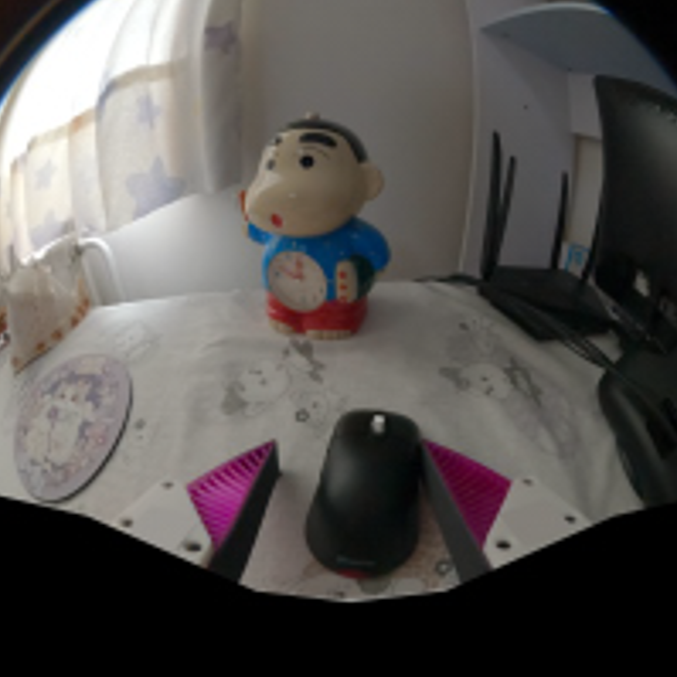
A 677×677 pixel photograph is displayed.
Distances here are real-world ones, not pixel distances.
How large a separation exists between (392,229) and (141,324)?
516 mm

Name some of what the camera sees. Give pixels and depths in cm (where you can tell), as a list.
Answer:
- circular printed disc (69,423)
- worktop (481,389): 25.1 cm
- black mouse (365,488): 15.0 cm

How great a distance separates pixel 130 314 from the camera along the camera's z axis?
369 millimetres

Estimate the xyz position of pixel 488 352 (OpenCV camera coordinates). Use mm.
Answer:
(161, 15, 293)

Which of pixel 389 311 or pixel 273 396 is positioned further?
pixel 389 311

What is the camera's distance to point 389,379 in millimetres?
267

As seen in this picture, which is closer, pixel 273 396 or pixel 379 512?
pixel 379 512

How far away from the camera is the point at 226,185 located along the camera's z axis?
0.451 meters

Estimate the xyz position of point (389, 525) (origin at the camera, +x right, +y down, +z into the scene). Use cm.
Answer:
(2.7, 10.4, 14.0)

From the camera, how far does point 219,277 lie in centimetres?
65.8

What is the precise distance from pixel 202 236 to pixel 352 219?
1.554 ft

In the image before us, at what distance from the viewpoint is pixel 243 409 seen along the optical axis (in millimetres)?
239

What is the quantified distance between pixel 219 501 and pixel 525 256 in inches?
29.33

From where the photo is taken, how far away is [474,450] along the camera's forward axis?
0.200 m

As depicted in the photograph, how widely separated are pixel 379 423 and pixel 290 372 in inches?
4.48

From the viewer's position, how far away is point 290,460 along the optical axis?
7.92 inches

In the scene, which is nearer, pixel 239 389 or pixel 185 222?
pixel 239 389

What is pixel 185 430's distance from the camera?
0.217 meters
